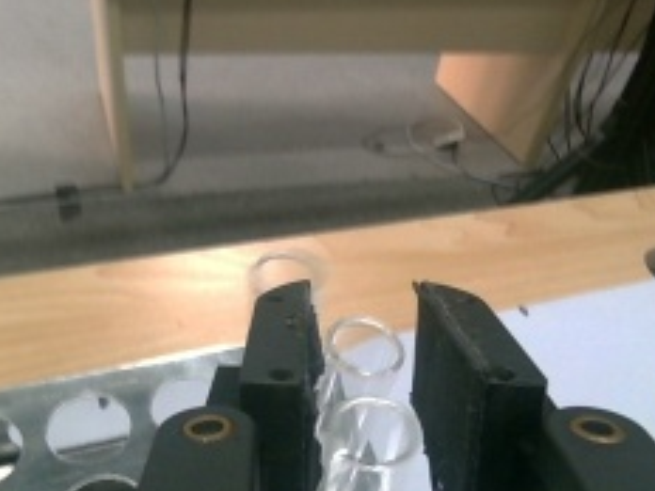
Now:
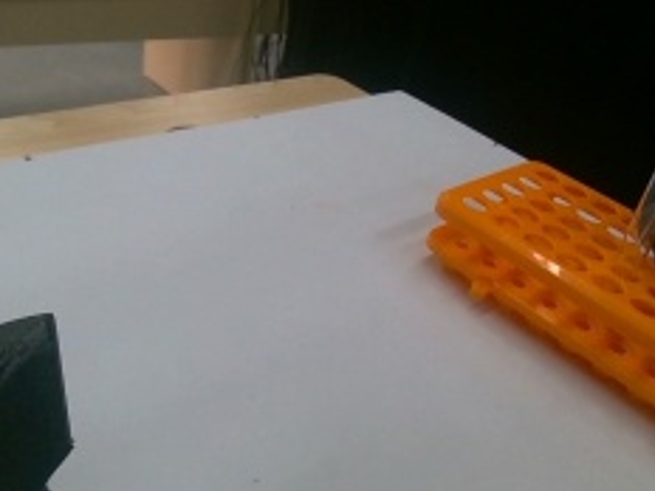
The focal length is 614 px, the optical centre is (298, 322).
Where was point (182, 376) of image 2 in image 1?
out of view
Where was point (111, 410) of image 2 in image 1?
out of view
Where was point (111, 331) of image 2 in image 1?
out of view
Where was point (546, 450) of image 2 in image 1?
out of view
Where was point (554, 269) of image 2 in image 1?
out of view
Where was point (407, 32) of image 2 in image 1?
out of view
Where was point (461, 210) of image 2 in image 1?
out of view
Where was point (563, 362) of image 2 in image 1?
out of view
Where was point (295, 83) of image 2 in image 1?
out of view
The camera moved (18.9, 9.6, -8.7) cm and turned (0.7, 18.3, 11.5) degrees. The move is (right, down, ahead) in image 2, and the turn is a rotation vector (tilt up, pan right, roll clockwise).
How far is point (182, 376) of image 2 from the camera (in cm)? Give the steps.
Same point in image 1: out of view, so can't triangulate
Depth ≈ 28.5 cm
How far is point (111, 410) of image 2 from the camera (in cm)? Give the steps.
Same point in image 1: out of view, so can't triangulate
Depth ≈ 26.3 cm
